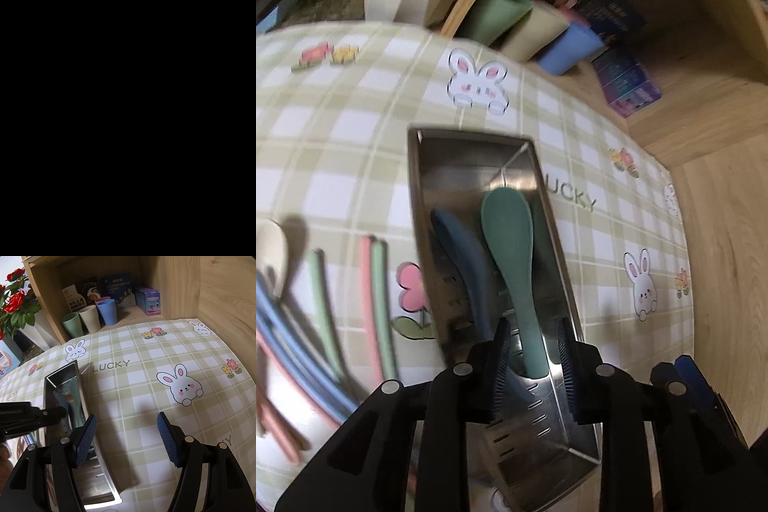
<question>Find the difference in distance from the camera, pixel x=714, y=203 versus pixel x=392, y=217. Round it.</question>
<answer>roughly 0.22 m</answer>
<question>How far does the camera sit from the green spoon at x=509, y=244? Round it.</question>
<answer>roughly 0.17 m</answer>
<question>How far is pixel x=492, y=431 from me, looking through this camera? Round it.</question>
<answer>roughly 0.15 m</answer>
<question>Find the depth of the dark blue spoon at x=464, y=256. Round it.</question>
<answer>roughly 0.16 m</answer>
